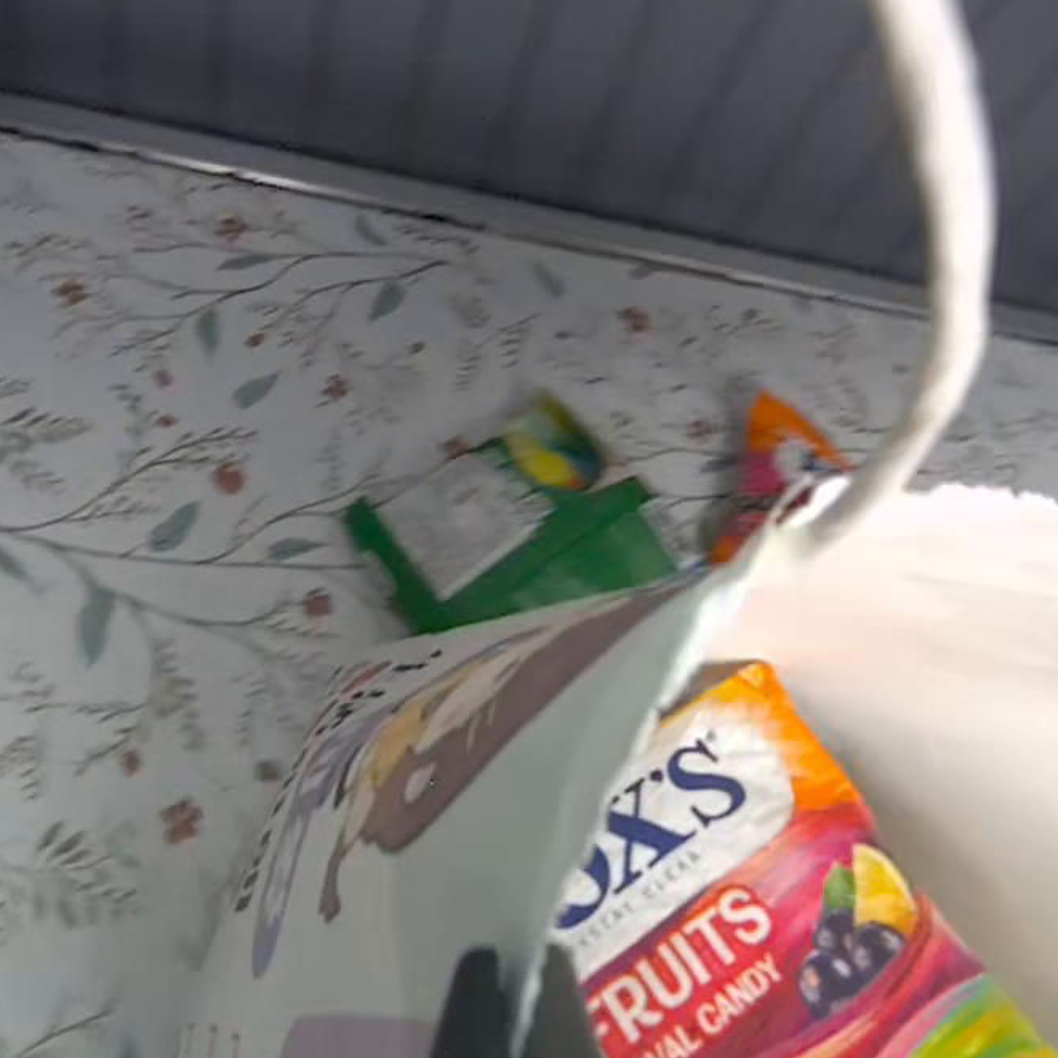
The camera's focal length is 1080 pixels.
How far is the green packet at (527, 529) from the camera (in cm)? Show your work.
Real size: about 12.7 cm
Endpoints: (395, 603), (621, 478)
Apparent size = sqrt((621 - 395)^2 + (603 - 478)^2) = 258 px
Depth = focal length * real size / apparent size = 1080 * 12.7 / 258 = 53.2 cm
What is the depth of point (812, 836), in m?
0.201
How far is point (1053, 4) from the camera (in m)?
0.568
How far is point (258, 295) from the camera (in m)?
0.586
